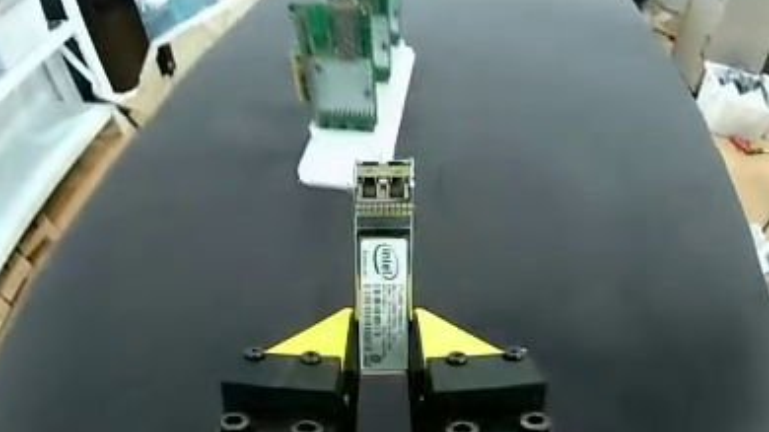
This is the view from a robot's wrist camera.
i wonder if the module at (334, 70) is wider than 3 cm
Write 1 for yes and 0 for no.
1

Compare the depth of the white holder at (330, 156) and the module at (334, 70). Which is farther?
The white holder is more distant.

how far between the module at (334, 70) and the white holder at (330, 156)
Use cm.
Straight line: 9.3 cm.

